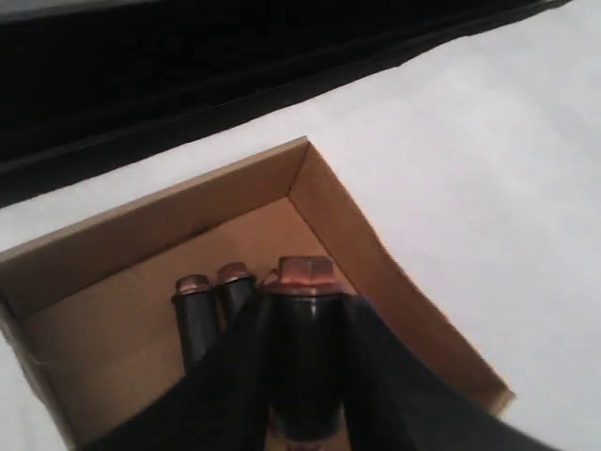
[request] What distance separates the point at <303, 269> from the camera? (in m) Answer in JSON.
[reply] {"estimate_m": 0.111}
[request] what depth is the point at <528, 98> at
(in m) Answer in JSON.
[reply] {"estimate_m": 0.379}
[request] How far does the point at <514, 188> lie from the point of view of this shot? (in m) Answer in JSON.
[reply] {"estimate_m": 0.320}
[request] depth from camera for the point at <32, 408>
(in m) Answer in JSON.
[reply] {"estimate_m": 0.176}
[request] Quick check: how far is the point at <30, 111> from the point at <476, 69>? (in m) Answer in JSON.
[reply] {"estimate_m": 0.318}
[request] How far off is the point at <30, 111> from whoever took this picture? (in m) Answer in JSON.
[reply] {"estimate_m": 0.217}
